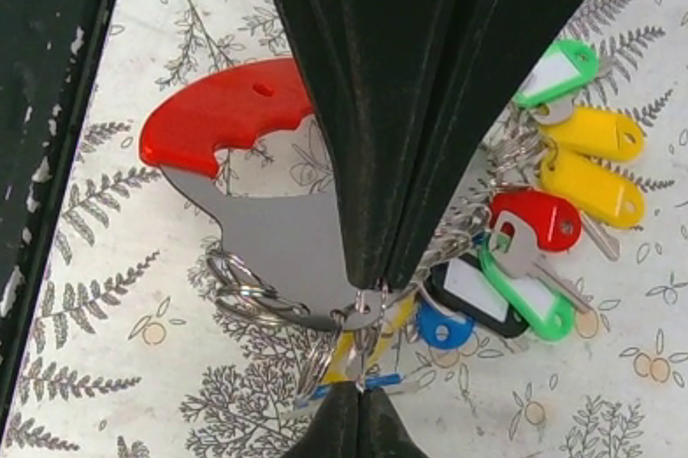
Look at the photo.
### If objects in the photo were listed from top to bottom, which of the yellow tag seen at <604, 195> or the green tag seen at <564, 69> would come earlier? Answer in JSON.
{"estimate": "the green tag"}

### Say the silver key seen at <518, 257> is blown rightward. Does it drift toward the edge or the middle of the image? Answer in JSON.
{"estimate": "the edge"}

